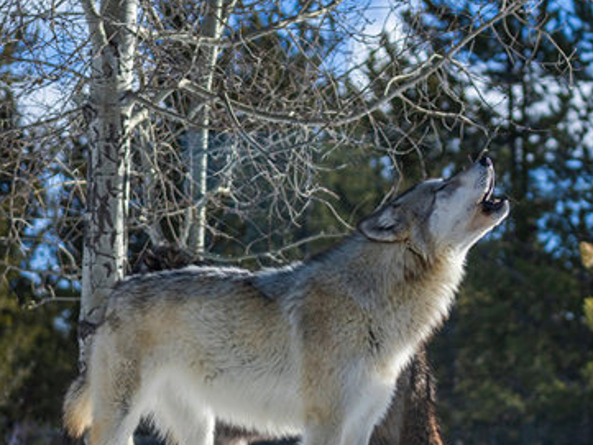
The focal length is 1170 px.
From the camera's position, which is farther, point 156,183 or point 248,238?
point 248,238

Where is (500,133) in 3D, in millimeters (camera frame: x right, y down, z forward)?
(3466, -1506, 20029)

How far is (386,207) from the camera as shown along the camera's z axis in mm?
5907

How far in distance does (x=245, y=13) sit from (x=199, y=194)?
170cm

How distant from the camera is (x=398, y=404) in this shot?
24.7 feet

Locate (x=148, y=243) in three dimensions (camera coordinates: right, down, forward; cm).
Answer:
(-217, 31, 1711)

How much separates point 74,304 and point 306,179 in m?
10.3

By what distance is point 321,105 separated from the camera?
9118mm

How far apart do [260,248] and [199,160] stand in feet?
29.6

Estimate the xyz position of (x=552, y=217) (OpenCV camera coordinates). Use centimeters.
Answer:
(436, -8, 1999)

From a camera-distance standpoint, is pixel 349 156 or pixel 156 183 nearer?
pixel 156 183

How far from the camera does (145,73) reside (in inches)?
344

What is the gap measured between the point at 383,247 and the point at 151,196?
4259mm

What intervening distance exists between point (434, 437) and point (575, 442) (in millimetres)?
13533

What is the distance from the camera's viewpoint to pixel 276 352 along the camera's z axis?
5810 millimetres

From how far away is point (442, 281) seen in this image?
5818 millimetres

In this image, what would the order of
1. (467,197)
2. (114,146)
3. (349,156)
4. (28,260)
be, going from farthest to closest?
(349,156)
(28,260)
(114,146)
(467,197)

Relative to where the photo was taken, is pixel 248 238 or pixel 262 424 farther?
pixel 248 238

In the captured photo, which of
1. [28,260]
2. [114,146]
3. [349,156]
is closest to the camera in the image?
[114,146]

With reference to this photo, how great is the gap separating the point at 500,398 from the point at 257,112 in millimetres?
12724

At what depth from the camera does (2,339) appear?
1737cm

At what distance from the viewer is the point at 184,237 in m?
9.68

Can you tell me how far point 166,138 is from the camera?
34.2 feet
